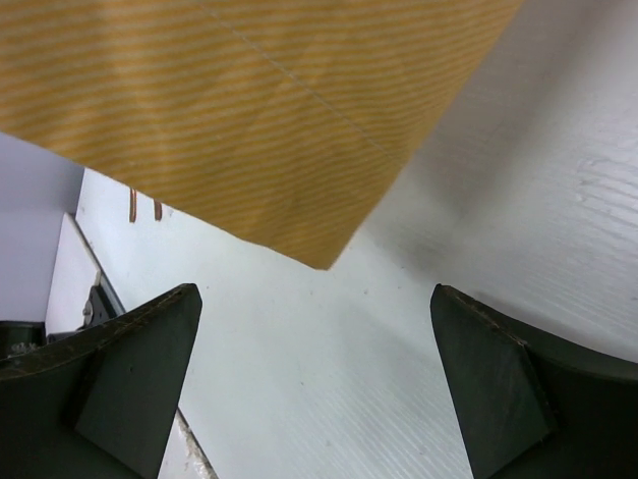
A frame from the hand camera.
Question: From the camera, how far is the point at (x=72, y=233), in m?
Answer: roughly 0.58 m

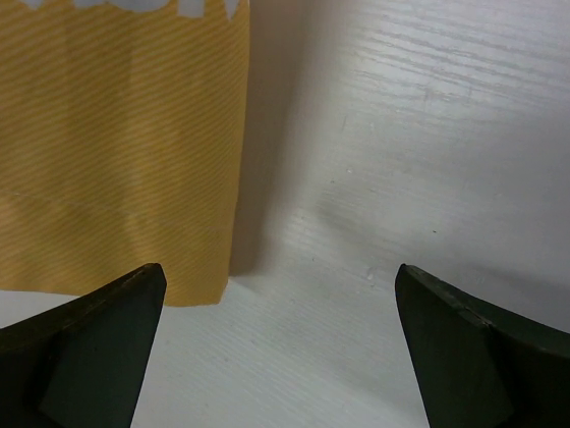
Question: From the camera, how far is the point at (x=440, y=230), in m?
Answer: roughly 0.17 m

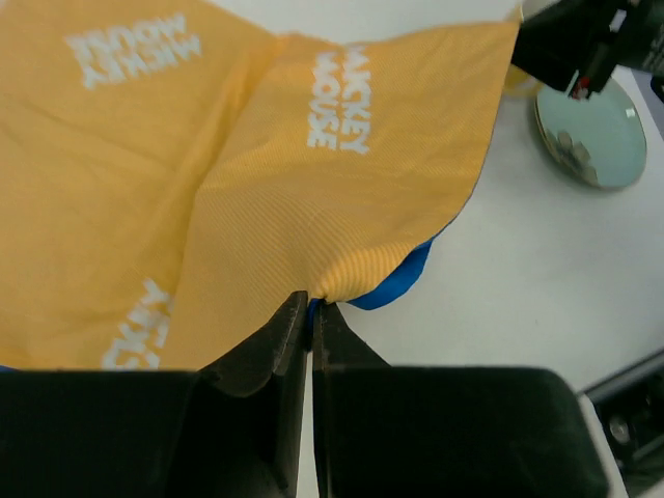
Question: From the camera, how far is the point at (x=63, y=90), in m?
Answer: roughly 0.37 m

